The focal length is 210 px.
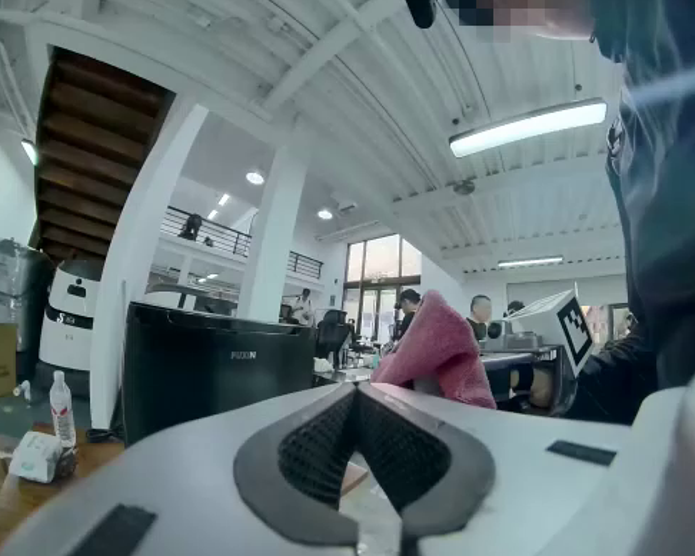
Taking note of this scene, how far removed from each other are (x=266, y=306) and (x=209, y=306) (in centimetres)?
54.0

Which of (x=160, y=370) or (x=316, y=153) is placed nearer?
(x=160, y=370)

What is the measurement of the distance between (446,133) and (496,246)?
274.2 centimetres

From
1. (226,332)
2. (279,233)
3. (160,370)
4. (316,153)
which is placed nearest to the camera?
(160,370)

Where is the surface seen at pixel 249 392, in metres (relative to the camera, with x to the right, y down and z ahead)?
(-0.210, 0.245, 0.409)

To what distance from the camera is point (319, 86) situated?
1340 mm

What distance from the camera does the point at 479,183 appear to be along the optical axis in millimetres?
2044

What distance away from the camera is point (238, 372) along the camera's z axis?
39.5 centimetres

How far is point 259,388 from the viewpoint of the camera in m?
0.428

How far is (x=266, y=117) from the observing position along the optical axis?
141.5 centimetres

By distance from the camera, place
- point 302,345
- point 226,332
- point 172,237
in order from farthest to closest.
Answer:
point 172,237, point 302,345, point 226,332

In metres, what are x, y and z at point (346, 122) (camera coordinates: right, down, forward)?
(-0.011, -1.386, 1.670)

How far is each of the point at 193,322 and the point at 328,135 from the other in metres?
2.084

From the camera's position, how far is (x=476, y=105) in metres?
1.252

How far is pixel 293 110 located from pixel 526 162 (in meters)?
2.322

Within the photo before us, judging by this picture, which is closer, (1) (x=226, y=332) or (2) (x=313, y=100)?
(1) (x=226, y=332)

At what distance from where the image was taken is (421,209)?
2.564 meters

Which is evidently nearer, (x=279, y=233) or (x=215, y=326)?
(x=215, y=326)

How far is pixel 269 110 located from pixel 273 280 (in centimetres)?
133.8

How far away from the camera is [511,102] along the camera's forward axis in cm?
112.1

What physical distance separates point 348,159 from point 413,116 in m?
0.807

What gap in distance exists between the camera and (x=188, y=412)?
0.314 metres

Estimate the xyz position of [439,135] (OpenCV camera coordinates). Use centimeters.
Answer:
(82.6, -129.0, 164.1)
